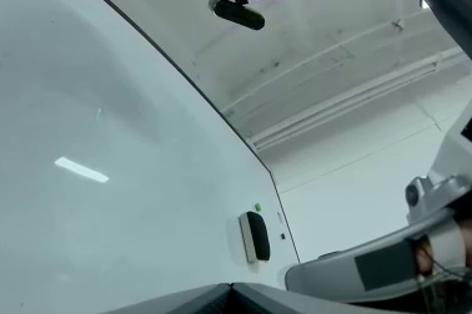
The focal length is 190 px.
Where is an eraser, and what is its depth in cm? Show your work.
Pixel: (252, 234)
Edge pixels: (249, 211), (260, 261)
Size in the image = √((260 − 249)² + (261 − 211)²) = 51 px
True size ≈ 11.3 cm
Distance from the camera = focal length × true size ÷ size in the image = 190 × 11.3 ÷ 51 = 42.1 cm
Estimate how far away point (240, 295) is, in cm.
9.3
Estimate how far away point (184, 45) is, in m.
2.14
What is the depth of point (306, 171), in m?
2.65
